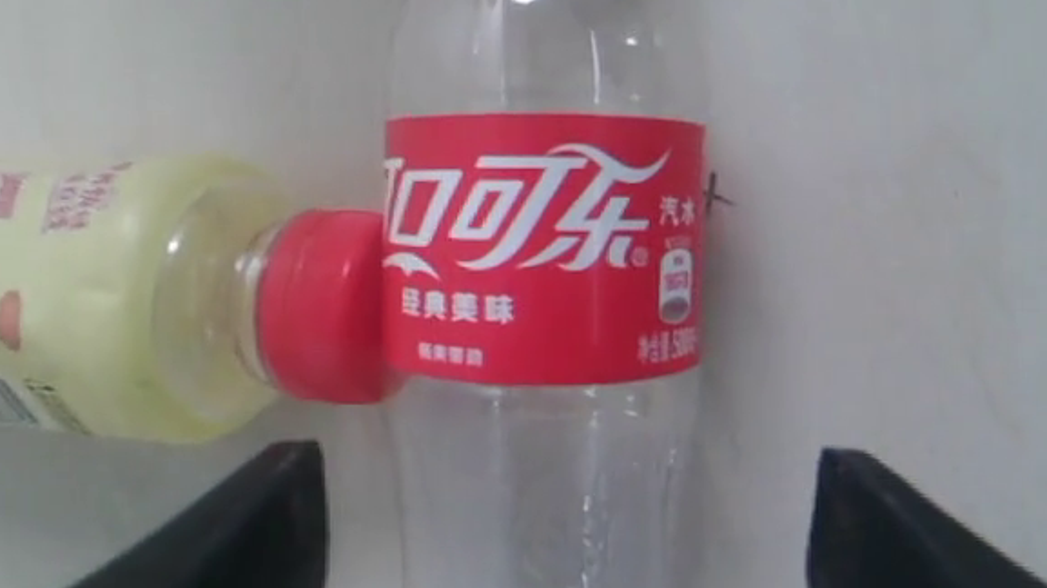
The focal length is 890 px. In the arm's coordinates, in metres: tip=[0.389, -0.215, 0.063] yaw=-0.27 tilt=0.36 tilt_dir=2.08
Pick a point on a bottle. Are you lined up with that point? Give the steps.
Bottle: at (545, 131)
Where the gripper would land: (674, 376)
Gap right in the picture ~ -0.011 m
Gap up in the picture ~ 0.052 m
Picture right, in the arm's axes = (cos(yaw), sin(yaw)) = (cos(-0.27), sin(-0.27)) = (0.964, -0.267)
Picture up, in the arm's axes = (-sin(yaw), cos(yaw)) = (0.267, 0.964)
Move = gap right * picture right + gap up * picture up = -0.011 * (0.964, -0.267) + 0.052 * (0.267, 0.964) = (0.003, 0.053) m
Goal = tip + move = (0.389, -0.215) + (0.003, 0.053) = (0.392, -0.162) m
Distance to move = sqrt(0.003**2 + 0.053**2) = 0.053 m
Lined up (within 0.02 m)? 0.053 >= 0.02, so no
